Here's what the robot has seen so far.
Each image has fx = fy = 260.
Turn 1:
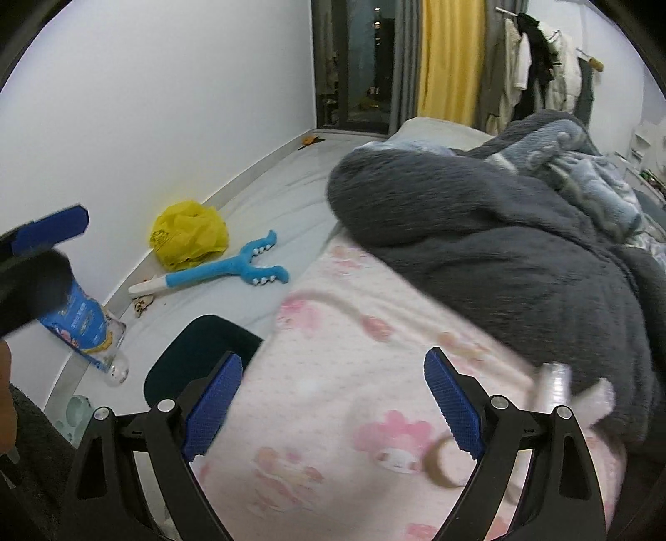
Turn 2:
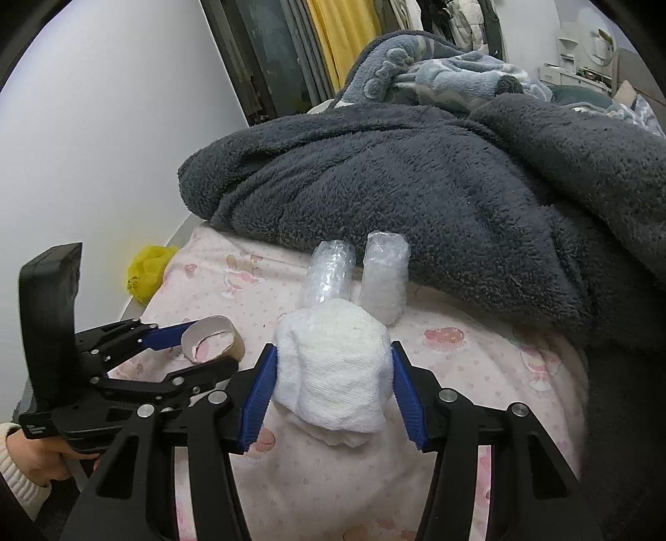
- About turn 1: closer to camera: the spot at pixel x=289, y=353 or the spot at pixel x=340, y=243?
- The spot at pixel x=289, y=353.
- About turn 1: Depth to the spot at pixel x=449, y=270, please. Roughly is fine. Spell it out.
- Nine inches.
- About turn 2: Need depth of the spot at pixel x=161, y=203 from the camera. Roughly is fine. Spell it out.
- Forty-six inches.
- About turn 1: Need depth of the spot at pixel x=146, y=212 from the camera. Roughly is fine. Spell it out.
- Thirty-two inches.
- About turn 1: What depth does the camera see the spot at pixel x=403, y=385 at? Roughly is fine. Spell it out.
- Seven inches.
